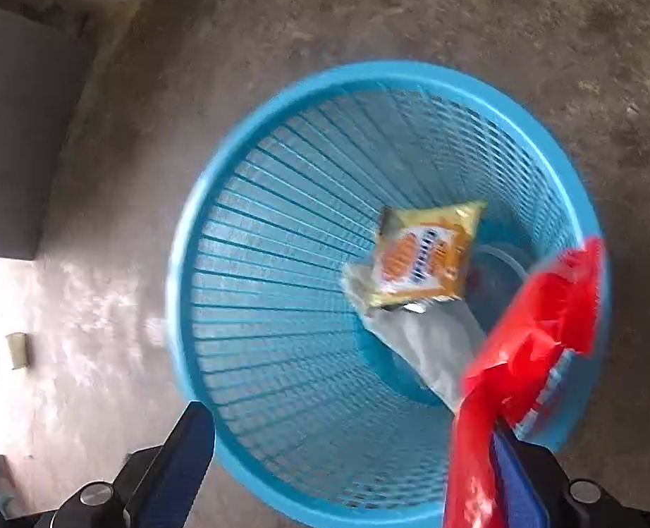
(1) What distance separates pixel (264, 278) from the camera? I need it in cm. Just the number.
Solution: 31.8
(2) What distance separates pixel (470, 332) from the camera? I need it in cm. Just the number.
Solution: 31.4
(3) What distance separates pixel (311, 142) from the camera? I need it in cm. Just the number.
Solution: 27.4
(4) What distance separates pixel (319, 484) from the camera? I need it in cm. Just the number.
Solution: 22.8
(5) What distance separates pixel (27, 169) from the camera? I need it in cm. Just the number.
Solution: 82.2
